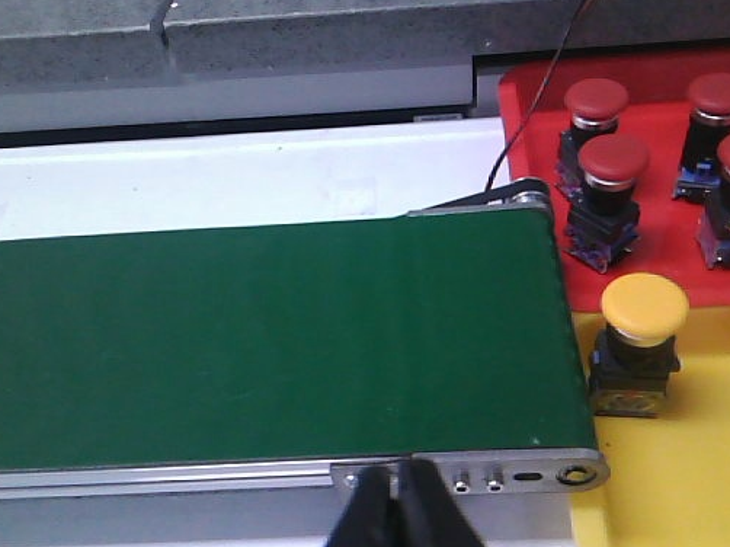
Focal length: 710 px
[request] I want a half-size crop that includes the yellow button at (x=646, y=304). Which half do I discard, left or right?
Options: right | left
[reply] left
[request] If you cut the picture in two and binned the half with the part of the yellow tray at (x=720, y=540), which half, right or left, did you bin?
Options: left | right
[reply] right
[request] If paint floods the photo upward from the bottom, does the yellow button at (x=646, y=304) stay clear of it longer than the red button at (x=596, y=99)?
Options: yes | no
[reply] no
